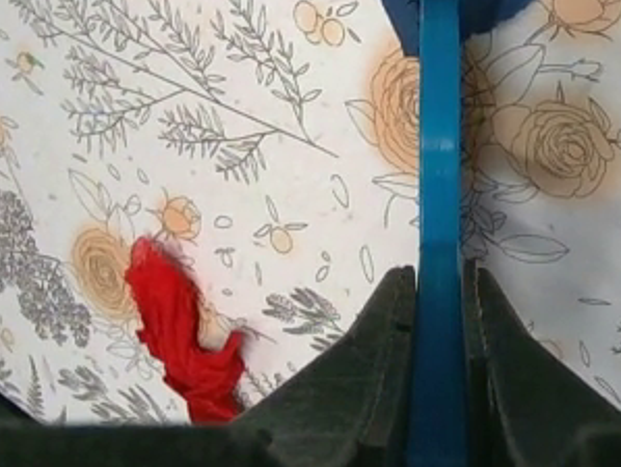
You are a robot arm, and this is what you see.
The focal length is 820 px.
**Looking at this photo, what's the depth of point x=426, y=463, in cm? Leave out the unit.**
10.6

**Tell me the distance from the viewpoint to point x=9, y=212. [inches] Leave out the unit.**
14.8

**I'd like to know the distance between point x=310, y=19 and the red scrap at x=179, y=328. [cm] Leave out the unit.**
13.3

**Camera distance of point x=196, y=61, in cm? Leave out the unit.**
27.8

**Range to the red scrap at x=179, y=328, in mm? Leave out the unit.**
319

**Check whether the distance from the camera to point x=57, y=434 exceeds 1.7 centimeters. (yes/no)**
yes

